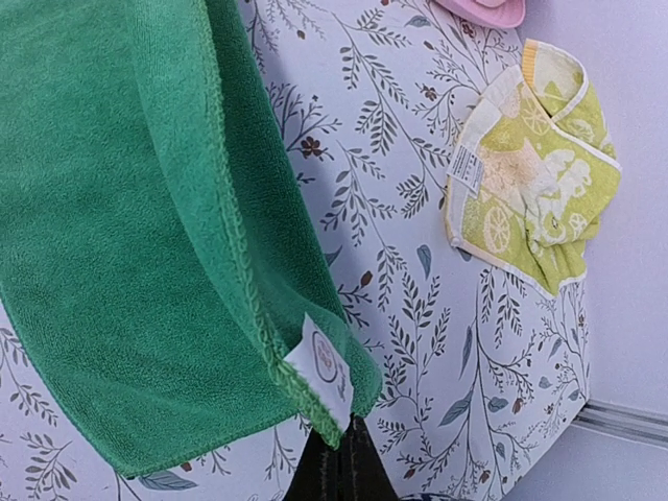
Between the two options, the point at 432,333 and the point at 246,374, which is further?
the point at 432,333

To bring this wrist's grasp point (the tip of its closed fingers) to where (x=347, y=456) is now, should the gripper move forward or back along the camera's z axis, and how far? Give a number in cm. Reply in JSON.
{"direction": "back", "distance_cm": 2.1}

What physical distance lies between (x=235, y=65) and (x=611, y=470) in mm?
547

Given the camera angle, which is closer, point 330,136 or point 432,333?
point 330,136

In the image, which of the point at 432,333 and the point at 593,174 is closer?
the point at 432,333

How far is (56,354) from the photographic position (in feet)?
0.43

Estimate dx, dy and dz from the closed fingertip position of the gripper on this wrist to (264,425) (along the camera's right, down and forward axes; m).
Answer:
(-0.041, 0.045, 0.084)

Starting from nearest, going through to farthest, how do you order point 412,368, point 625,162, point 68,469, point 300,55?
point 68,469, point 300,55, point 412,368, point 625,162

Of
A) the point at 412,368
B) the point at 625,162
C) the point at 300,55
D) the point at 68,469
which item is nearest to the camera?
the point at 68,469

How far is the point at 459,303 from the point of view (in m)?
0.25

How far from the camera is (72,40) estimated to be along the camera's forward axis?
5.39 inches

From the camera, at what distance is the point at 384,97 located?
0.747 ft

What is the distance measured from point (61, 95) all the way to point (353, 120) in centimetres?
17.4

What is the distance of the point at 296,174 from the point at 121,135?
99mm

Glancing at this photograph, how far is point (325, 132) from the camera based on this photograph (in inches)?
8.12

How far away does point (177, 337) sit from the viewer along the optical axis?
0.16 meters

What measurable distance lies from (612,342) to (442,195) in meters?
0.33

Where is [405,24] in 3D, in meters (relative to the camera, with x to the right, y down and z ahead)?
(0.055, -0.178, 0.242)

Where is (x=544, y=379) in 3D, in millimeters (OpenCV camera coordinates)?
(214, 135, 305)

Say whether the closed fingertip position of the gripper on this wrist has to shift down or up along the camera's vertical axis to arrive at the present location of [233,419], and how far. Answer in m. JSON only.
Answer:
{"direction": "down", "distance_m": 0.039}

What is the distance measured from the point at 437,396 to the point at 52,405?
24.7 cm

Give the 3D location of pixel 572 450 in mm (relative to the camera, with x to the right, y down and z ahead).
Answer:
(311, 266, 343)

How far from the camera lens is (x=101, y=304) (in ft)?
0.48

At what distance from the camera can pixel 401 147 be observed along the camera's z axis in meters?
0.23

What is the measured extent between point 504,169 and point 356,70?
0.485ft

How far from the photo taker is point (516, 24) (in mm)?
272

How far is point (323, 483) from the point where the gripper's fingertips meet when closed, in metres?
0.03
